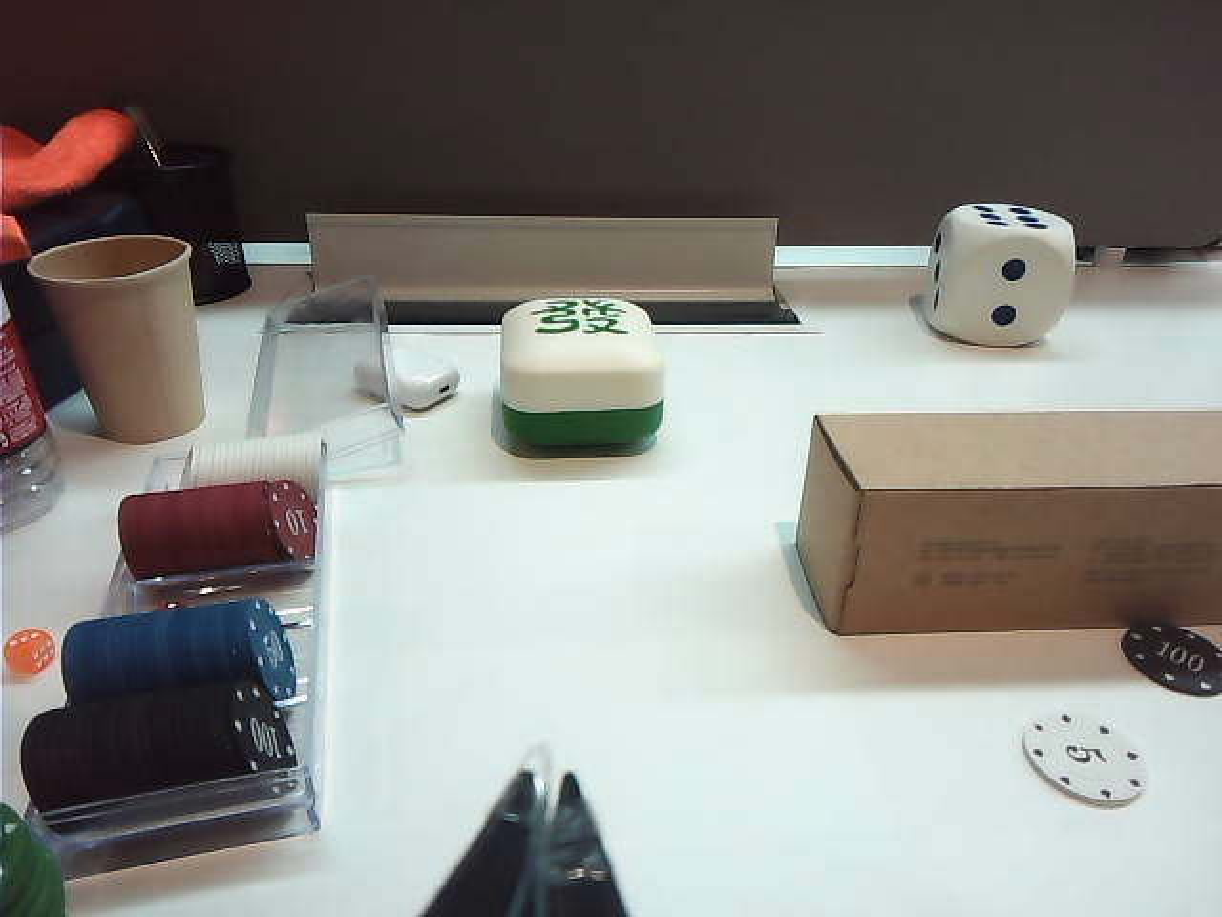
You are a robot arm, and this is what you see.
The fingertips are 150 mm off the table.
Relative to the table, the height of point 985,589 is 21 mm.
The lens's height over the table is 231 mm.
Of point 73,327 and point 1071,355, point 1071,355 is lower.
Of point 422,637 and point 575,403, point 575,403 is higher.
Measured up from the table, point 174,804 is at 22 mm.
